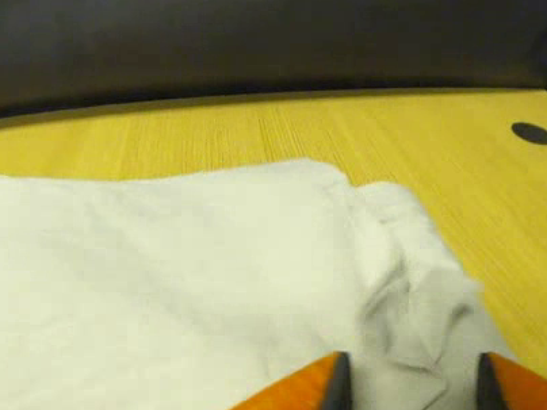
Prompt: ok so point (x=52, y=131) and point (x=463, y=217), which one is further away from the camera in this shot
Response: Point (x=52, y=131)

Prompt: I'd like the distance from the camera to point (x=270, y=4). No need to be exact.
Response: 42 cm

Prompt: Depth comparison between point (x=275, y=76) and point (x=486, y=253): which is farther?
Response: Point (x=275, y=76)

